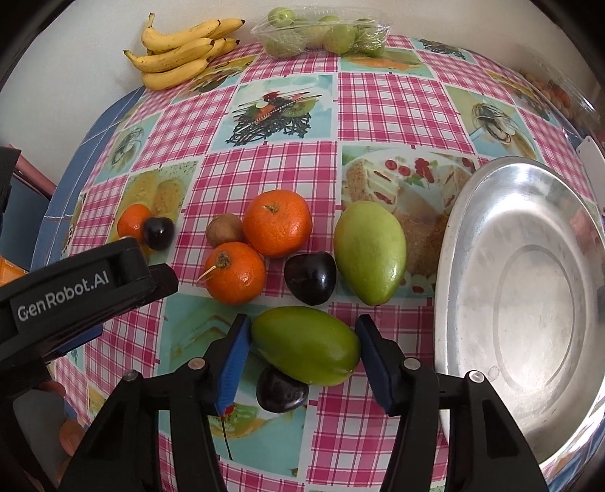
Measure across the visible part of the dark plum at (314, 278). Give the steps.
Actual size ~ 2.7 cm
Edge pixels: (285, 282), (336, 276)
Size in the image = sqrt((336 - 285)**2 + (282 - 276)**2) = 51 px
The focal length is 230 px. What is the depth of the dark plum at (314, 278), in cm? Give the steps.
Depth = focal length * actual size / size in the image = 230 * 2.7 / 51 = 12.2 cm
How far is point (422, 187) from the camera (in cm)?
14.3
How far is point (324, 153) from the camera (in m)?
0.164
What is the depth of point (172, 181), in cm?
19.0
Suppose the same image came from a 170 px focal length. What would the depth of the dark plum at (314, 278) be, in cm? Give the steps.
Depth = focal length * actual size / size in the image = 170 * 2.7 / 51 = 9.0 cm
